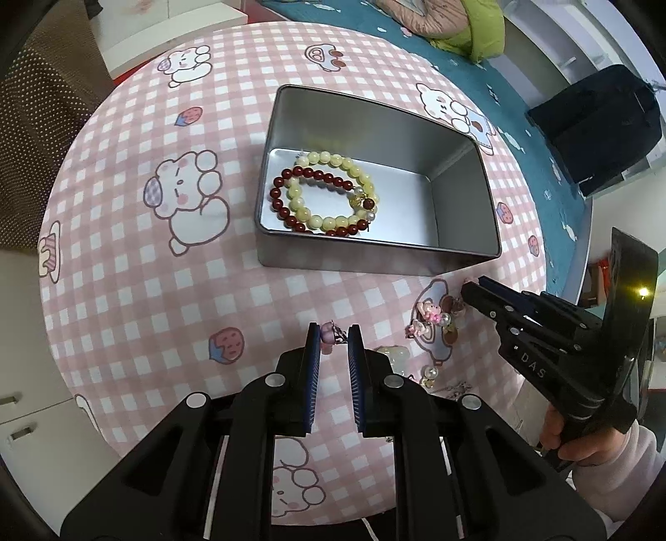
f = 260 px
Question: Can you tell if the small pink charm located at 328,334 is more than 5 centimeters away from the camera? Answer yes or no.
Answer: yes

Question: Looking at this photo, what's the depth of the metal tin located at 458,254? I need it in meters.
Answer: about 0.126 meters

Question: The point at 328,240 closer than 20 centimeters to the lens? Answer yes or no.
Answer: yes

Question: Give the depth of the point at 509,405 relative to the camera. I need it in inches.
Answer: about 7.8 inches

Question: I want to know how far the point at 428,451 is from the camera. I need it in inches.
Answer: about 1.9 inches

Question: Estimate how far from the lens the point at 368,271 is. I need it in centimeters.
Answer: about 17.5 centimeters

